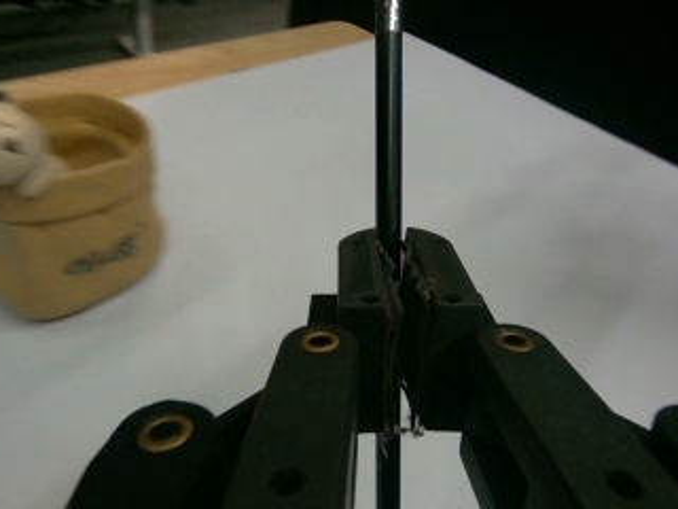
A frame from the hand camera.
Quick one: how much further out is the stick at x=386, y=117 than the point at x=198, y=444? 4.3 cm
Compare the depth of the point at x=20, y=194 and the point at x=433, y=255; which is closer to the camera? the point at x=433, y=255
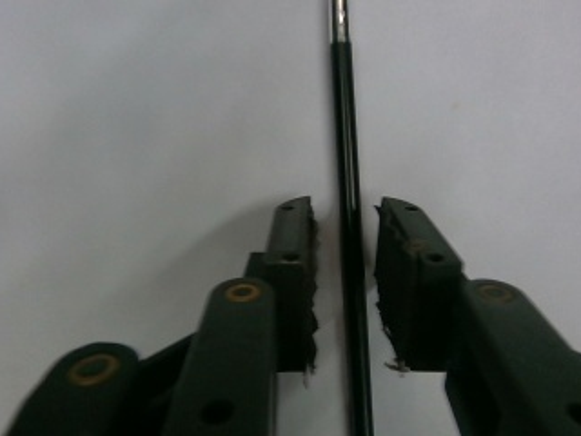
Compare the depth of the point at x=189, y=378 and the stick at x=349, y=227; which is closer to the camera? the point at x=189, y=378
